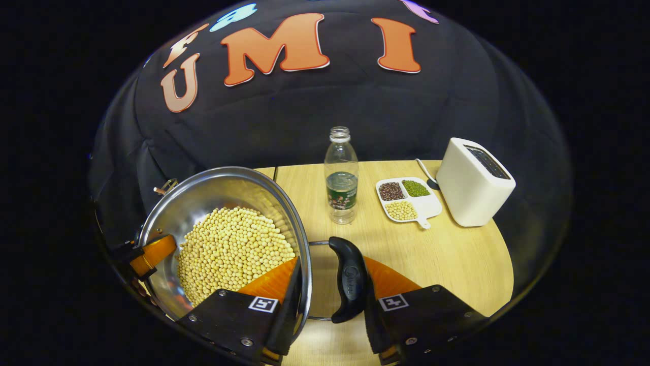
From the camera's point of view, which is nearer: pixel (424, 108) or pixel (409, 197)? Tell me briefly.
Pixel (409, 197) sits closer.

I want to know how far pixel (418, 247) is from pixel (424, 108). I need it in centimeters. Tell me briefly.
Best guess: 54 centimetres.

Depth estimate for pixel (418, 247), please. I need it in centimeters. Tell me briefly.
Depth: 27 centimetres.

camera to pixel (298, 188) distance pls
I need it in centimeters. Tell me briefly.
Roughly 45 centimetres.

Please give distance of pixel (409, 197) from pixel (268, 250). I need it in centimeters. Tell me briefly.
Estimated: 35 centimetres.

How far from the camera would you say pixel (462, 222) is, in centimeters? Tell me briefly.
Roughly 27 centimetres from the viewpoint.

